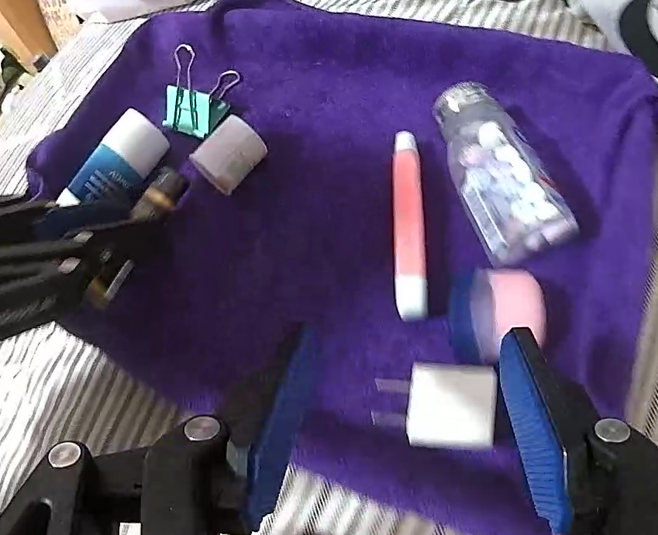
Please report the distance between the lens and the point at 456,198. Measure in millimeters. Approx. 209 millimeters
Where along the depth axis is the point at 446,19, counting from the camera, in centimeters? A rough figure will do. Approx. 27 centimeters
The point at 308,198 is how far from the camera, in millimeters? Approx. 232 millimeters
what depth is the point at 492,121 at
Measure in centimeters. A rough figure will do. Approx. 18 centimeters
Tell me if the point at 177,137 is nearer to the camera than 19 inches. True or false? True
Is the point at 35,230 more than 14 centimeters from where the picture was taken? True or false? True
